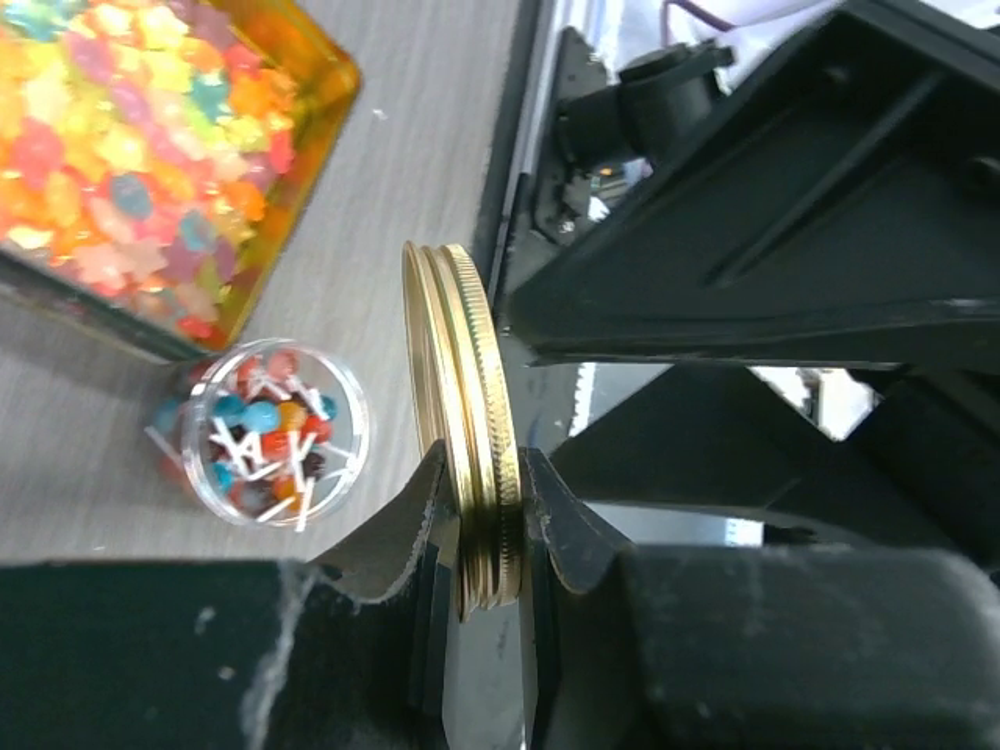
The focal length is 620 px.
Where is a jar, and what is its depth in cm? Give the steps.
Location: (261, 428)
Edge pixels: (172, 381), (354, 480)
Size in pixels = sqrt((354 - 172)^2 + (480 - 381)^2) = 207 px
Real size ≈ 9.7 cm
Depth = focal length * real size / size in pixels = 620 * 9.7 / 207 = 29.1 cm
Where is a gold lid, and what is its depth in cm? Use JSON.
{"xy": [457, 367], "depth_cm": 10.4}
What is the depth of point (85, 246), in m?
0.246
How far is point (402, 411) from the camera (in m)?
0.387
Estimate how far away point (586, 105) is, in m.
0.491
